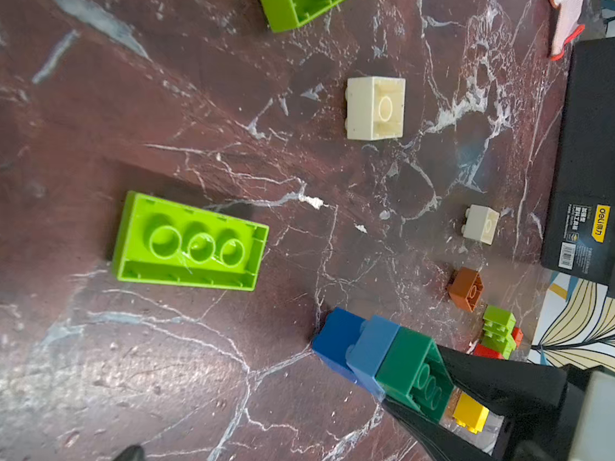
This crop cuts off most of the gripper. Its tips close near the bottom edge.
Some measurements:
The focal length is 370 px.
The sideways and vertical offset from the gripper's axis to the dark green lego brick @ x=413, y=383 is 44 mm to the right and 58 mm down.
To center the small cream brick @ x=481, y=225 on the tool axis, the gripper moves 152 mm to the right and 57 mm down.
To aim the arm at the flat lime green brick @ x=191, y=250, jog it 62 mm to the left and 14 mm up.
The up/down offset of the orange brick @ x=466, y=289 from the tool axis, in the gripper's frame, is 113 mm down.
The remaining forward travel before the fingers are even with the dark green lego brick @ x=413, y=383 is 81 mm.
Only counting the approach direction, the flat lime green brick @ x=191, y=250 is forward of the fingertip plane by 84 mm.
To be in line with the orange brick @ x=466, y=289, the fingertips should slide 139 mm to the right.
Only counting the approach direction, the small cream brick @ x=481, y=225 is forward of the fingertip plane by 276 mm.
